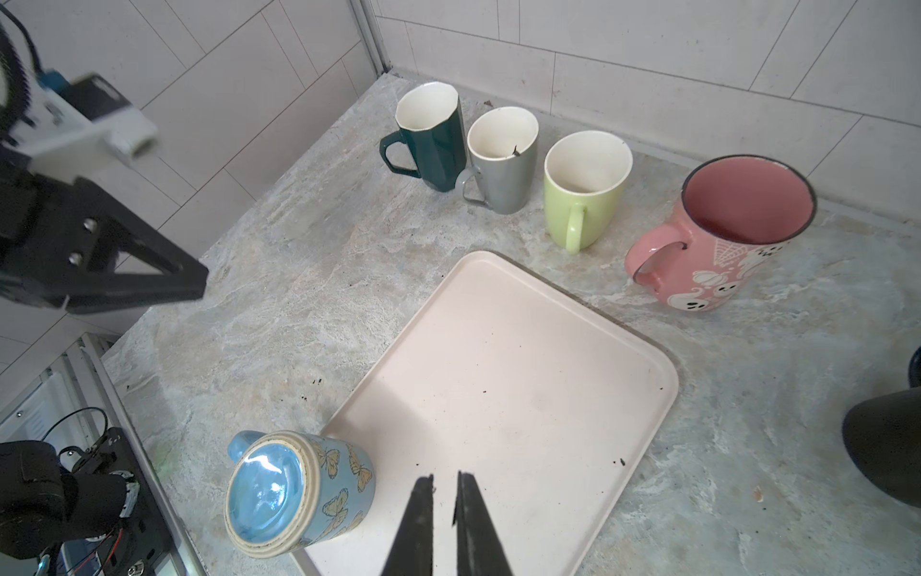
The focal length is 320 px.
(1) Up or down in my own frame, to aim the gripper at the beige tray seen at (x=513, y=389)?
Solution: Shift down.
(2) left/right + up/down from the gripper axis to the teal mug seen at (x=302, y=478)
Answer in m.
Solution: Shift 0.107 metres to the left and 0.132 metres down.
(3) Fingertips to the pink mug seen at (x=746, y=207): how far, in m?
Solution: 0.360 metres in a straight line.
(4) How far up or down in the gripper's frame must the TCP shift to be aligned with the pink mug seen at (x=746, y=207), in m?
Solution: The gripper should go 0.036 metres up.
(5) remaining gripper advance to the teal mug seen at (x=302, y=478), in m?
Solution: 0.108 metres ahead.
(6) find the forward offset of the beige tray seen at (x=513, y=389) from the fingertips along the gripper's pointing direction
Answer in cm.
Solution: 21.5 centimetres ahead.
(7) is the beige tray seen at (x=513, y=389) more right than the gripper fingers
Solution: yes
